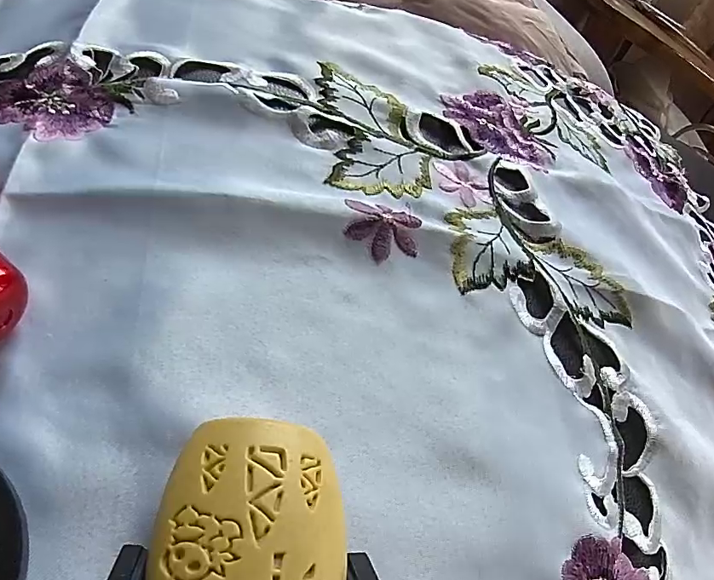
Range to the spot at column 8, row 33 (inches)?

8.3 in

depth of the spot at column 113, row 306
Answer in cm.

14.1 cm

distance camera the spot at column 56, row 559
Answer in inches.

3.7 in

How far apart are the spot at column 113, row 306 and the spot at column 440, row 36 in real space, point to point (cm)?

28.6 cm

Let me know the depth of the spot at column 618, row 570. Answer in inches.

5.6 in

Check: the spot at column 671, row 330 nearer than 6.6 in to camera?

No

